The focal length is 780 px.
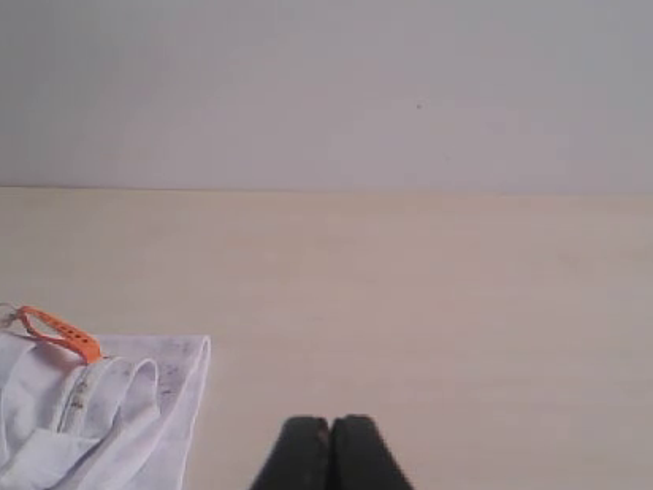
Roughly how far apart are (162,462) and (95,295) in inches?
6.89

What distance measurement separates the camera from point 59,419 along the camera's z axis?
15.52 inches

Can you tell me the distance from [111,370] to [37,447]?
0.188ft

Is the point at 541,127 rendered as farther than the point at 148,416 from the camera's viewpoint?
Yes

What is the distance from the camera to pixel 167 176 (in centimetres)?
66.9

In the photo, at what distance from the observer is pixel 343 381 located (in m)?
0.446

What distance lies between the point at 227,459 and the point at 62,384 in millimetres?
102

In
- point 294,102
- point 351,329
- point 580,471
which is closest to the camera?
point 580,471

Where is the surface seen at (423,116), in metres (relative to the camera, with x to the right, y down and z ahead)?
(0.079, -0.103, 0.631)

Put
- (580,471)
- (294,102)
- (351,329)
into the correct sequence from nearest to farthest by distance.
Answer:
(580,471) → (351,329) → (294,102)

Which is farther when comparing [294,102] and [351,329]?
[294,102]

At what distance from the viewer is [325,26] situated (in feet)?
1.921

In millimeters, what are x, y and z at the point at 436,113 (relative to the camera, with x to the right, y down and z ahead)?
(89, -106, 630)

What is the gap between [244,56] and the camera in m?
0.601

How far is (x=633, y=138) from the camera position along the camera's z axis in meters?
0.644

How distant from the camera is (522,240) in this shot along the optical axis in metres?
0.610

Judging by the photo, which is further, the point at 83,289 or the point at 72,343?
the point at 83,289

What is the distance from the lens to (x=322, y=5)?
0.576 meters

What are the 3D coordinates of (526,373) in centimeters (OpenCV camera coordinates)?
(11.8, 7.5, 45.8)

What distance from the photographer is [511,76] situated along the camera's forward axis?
24.04 inches

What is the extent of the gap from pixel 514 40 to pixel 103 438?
409mm

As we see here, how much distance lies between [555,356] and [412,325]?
0.291ft
